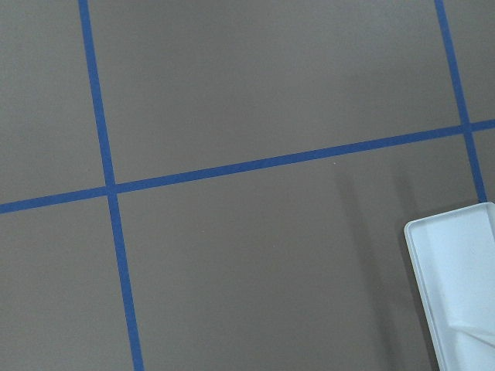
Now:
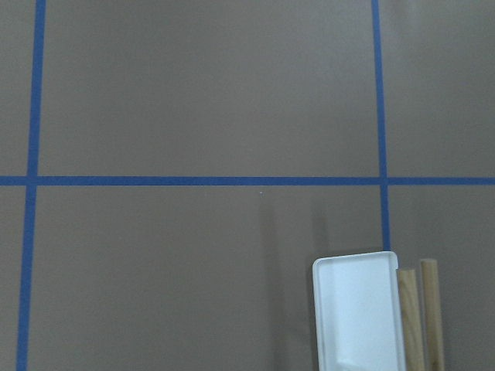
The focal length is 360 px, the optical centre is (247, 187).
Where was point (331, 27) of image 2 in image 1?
out of view
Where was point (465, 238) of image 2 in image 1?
out of view
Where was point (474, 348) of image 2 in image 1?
out of view
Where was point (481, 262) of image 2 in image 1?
out of view
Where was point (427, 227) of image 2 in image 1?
out of view
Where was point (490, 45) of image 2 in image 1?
out of view
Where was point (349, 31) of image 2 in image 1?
out of view
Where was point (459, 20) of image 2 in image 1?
out of view
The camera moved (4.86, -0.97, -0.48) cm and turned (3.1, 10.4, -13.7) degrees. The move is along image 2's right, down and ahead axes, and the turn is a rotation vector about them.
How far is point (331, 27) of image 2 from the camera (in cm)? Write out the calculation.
In image 1: out of view, so can't triangulate
Estimated depth ≈ 46.8 cm
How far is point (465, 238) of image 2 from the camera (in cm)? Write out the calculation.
In image 1: out of view, so can't triangulate
Estimated depth ≈ 48.9 cm
